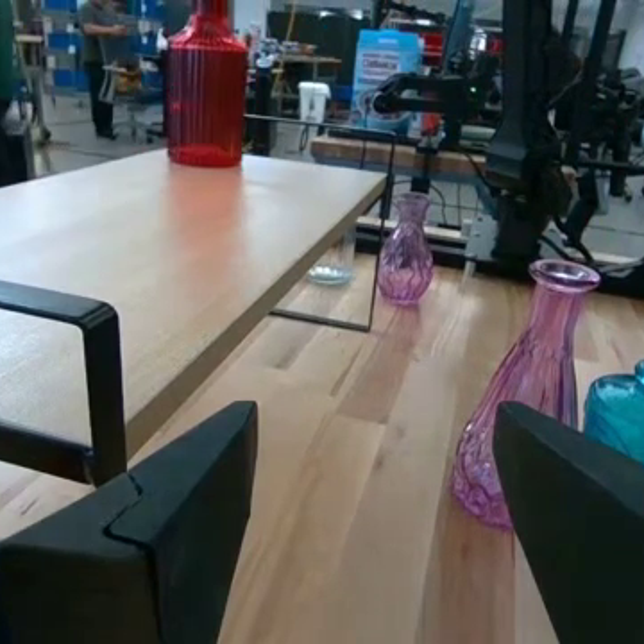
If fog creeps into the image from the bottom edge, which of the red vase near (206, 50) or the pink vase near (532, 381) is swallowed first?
The pink vase.
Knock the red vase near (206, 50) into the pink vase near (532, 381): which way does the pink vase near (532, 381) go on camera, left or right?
Right.
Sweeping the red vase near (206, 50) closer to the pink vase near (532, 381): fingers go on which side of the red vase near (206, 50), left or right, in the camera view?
Left.
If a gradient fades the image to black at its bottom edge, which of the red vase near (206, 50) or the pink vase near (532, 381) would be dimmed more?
The pink vase.
